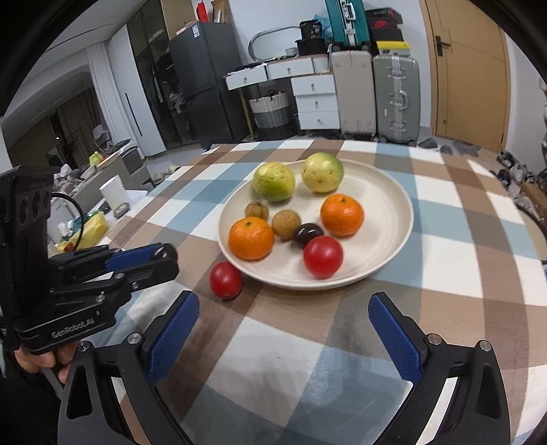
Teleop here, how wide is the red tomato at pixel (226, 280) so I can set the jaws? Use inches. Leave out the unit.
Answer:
1.3
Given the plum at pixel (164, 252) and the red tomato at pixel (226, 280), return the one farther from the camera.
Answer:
red tomato
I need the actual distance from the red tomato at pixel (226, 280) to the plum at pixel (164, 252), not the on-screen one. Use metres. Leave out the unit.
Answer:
0.058
